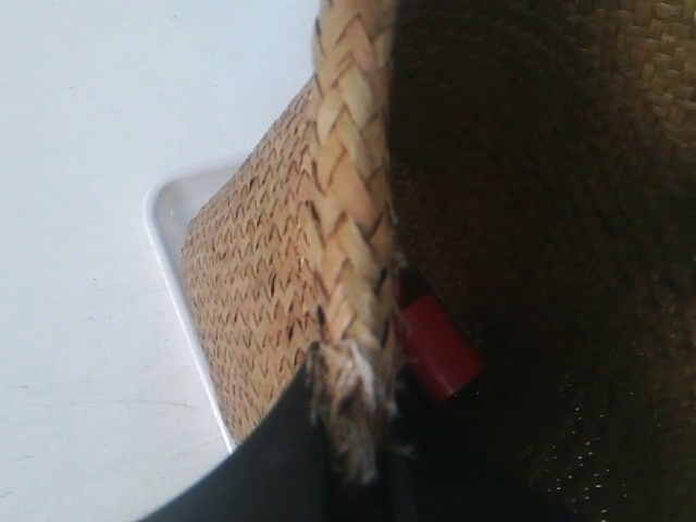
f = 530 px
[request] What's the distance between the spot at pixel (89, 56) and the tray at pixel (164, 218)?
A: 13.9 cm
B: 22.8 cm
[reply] A
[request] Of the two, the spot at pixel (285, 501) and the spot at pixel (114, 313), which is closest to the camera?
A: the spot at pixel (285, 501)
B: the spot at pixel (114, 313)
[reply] A
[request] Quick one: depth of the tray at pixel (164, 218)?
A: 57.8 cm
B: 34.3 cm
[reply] B
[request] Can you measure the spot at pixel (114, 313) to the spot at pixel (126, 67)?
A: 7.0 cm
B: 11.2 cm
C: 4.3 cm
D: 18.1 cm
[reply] D
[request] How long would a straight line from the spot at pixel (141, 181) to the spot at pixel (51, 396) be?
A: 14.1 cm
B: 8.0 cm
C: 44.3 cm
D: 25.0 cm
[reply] A
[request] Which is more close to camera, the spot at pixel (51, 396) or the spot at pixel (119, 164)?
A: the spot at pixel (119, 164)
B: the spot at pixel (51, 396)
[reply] B
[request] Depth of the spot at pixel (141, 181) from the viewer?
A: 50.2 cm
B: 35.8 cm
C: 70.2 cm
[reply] B
